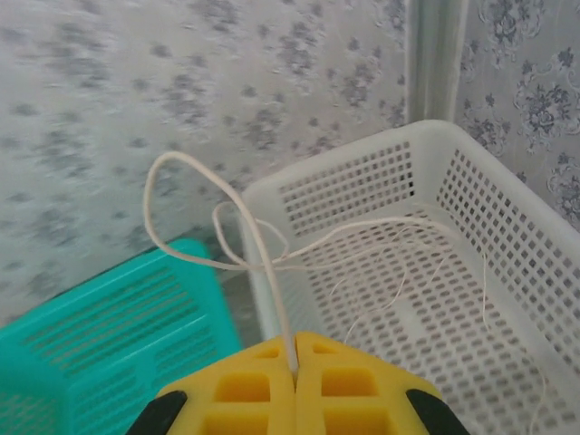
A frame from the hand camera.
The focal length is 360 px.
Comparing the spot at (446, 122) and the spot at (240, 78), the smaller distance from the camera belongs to the spot at (240, 78).
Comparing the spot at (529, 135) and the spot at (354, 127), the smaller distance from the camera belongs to the spot at (529, 135).
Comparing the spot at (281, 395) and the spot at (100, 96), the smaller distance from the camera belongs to the spot at (281, 395).
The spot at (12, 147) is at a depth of 288 mm.
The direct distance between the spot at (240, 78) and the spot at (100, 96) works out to 121 mm.
